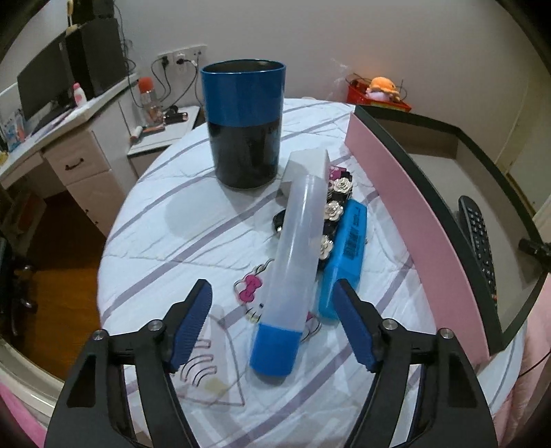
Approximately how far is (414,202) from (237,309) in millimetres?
160

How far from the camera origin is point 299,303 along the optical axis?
0.107 metres

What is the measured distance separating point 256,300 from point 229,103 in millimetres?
137

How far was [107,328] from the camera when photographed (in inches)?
4.42

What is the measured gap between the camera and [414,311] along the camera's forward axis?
12.9cm

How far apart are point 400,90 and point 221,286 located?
152.1 cm

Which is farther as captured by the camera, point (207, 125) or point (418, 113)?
point (418, 113)

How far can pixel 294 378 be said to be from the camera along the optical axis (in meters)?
0.105

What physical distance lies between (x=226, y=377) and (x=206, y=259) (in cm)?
8.5

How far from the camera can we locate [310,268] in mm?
117

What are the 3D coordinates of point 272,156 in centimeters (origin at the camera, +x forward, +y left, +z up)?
(18.2, -0.2, 6.3)

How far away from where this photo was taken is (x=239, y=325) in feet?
0.408

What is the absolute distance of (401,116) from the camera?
0.734 feet

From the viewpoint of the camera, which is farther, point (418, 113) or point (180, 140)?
point (418, 113)

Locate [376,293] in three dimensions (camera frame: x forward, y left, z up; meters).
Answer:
(0.140, -0.079, -0.050)

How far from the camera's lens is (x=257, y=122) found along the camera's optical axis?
0.473 feet

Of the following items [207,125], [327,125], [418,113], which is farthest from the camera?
[418,113]

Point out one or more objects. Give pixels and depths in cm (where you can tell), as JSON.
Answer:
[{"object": "monitor", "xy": [45, 82]}, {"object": "white box", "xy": [308, 165], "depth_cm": 18.7}, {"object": "blue cap", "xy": [277, 351], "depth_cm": 10.0}, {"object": "striped bedcover", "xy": [165, 227], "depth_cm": 16.9}, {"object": "blue case", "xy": [347, 255], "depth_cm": 14.0}, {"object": "black flowered case", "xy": [336, 206], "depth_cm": 15.7}]
